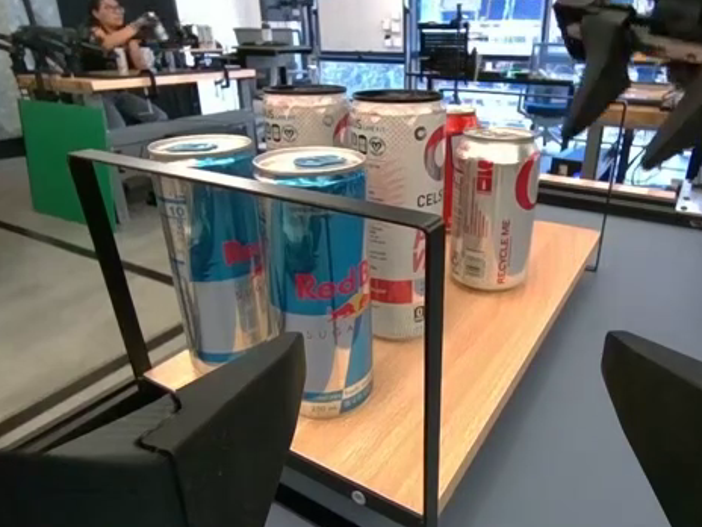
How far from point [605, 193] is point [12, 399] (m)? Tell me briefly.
Close to 1.982 metres.
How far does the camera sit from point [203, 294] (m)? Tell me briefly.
Depth: 0.277 metres.
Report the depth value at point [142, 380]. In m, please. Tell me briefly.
That's 0.311 metres.
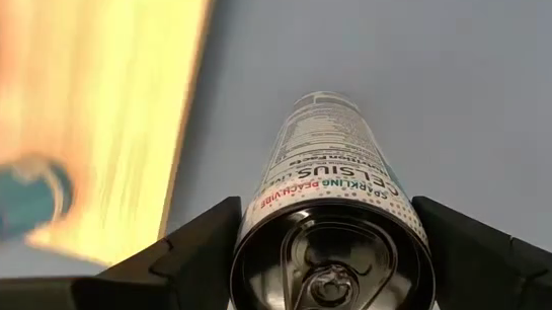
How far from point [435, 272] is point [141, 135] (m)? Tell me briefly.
Close to 0.191 metres.
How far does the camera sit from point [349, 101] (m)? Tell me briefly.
Depth: 0.237 metres.
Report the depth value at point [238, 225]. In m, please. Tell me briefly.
That's 0.095 metres.
